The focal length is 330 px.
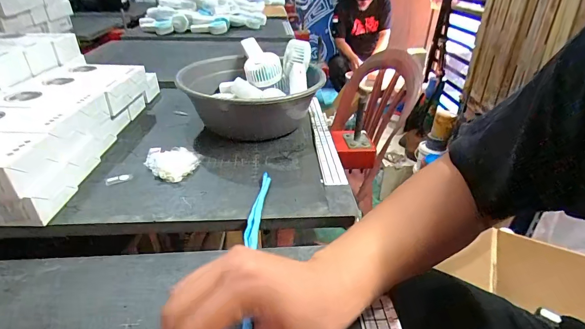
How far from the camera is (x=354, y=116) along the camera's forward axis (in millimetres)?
1487

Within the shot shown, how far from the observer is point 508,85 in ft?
3.646

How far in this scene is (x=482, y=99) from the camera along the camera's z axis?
1.250m

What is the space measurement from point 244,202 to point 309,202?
0.079 meters

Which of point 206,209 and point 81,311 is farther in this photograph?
point 206,209

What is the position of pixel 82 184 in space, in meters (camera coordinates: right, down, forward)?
(-0.271, 0.026, 0.421)

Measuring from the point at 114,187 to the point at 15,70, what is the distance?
0.287 m

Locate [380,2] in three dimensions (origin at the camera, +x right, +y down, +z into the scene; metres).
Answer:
(0.646, -1.196, 2.397)

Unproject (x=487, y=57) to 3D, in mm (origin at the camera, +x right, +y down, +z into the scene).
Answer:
(709, -390, 1182)

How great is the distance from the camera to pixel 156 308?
0.278 meters

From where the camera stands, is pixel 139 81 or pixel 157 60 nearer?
pixel 139 81

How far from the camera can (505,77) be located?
112.2 centimetres

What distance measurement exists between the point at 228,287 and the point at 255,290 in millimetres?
16

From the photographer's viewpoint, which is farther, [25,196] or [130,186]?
[130,186]

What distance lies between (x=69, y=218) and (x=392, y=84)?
94.3cm

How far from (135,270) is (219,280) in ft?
0.530

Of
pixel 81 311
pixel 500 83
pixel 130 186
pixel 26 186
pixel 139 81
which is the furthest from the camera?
pixel 500 83

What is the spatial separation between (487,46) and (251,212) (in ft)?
3.944

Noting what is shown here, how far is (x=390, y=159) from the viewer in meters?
1.599

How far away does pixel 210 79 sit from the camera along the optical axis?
60.9cm

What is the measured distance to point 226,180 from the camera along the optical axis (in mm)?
438

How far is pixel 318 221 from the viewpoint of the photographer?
0.382 m

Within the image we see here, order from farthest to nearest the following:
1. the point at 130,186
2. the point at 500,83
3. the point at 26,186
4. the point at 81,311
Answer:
the point at 500,83 → the point at 130,186 → the point at 26,186 → the point at 81,311
